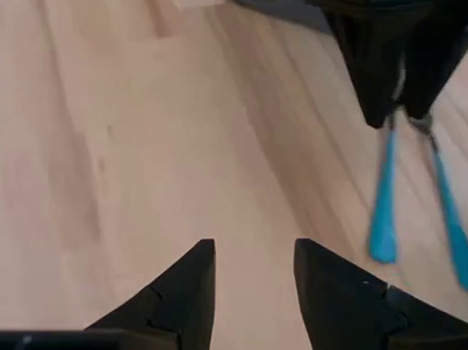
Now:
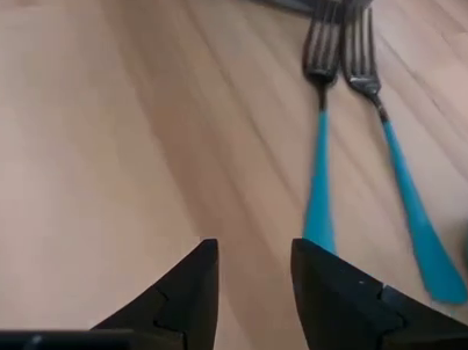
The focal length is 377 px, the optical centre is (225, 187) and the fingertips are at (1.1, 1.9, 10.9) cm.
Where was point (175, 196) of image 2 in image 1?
[283, 202]
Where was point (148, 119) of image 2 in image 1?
[258, 137]
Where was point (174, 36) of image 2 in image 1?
[273, 66]
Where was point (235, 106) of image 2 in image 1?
[322, 131]
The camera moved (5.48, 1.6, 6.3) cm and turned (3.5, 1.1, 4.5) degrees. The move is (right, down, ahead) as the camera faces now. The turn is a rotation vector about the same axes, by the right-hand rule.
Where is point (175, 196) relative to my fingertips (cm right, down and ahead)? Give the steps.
In image 1: (283, 202)
Lens distortion: small
Corrected for the turn = (283, 202) rotated by (-3.5, -1.1, -4.5) degrees = (278, 221)
Disparity in x = 278 − 175 = 103 px
Pixels from centre = 278 − 225 = 53 px
Depth = (focal length × move right − pixels from centre × move ahead) / disparity = (377 × 5.48 − 53 × 6.3) / 103 = (2065.96 − 333.9) / 103 = 1732.06 / 103 = 16.8 cm
Right of the camera = (x − centre x) × depth / focal length = (175 − 225) × 16.8 / 377 = -2.2 cm
Down from the camera = (y − centre y) × depth / focal length = (196 − 187) × 16.8 / 377 = 0.4 cm
From the fingertips = (right, down, depth) − fingertips = (-2.2, 0.4, 16.8) − (1.1, 1.9, 10.9) = (-3.3, -1.5, 5.9) cm
Is that point where the fingertips would close? no
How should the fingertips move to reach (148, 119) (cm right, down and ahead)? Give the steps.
In image 1: (258, 137)
Lens distortion: small
Corrected for the turn = (258, 137) rotated by (-3.5, -1.1, -4.5) degrees = (247, 158)
Disparity in x = 247 − 148 = 99 px
Pixels from centre = 247 − 225 = 22 px
Depth = (focal length × move right − pixels from centre × move ahead) / disparity = (377 × 5.48 − 22 × 6.3) / 99 = (2065.96 − 138.6) / 99 = 1927.36 / 99 = 19.5 cm
Right of the camera = (x − centre x) × depth / focal length = (148 − 225) × 19.5 / 377 = -4.0 cm
Down from the camera = (y − centre y) × depth / focal length = (119 − 187) × 19.5 / 377 = -3.5 cm
From the fingertips = (right, down, depth) − fingertips = (-4.0, -3.5, 19.5) − (1.1, 1.9, 10.9) = (-5.1, -5.4, 8.6) cm
Is that point where the fingertips would close? no
